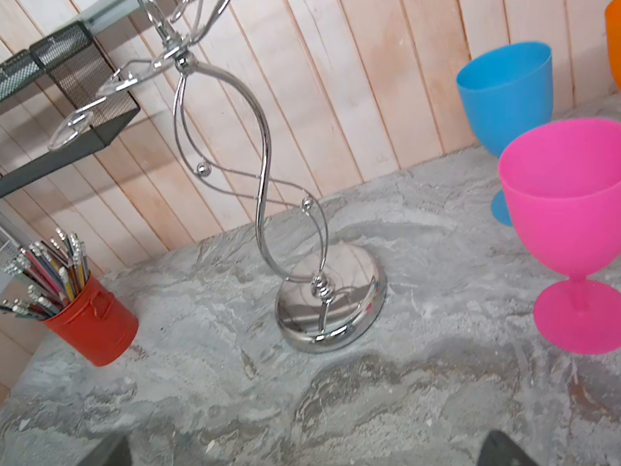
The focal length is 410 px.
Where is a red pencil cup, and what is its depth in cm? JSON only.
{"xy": [95, 324], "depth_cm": 60.8}
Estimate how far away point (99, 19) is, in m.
0.55
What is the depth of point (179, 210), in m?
0.78
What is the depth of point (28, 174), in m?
0.62
